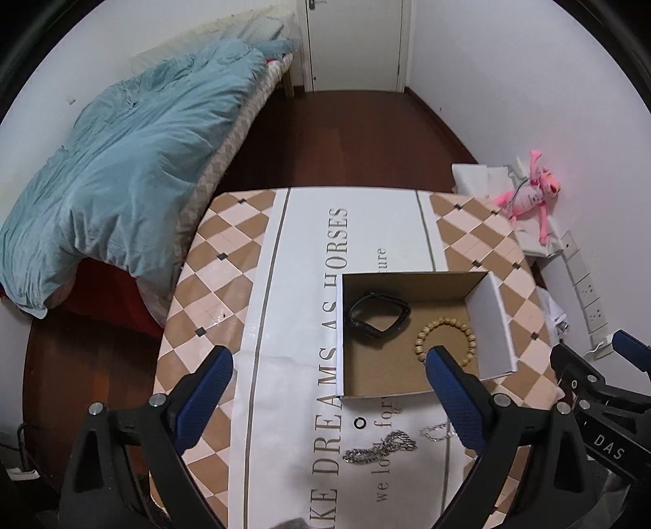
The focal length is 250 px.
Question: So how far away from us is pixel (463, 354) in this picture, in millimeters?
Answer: 266

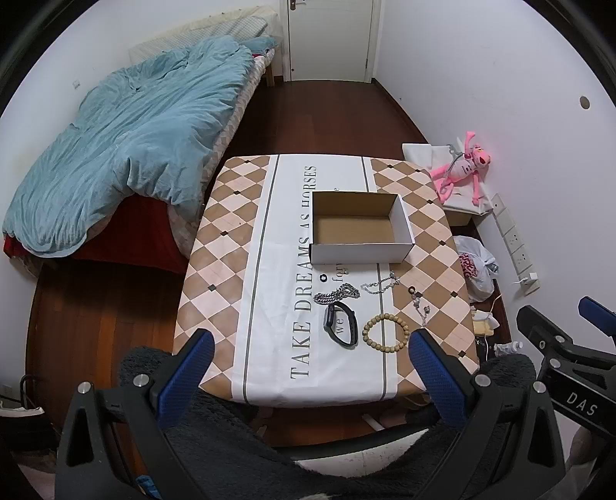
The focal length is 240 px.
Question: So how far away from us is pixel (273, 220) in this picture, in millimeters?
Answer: 489

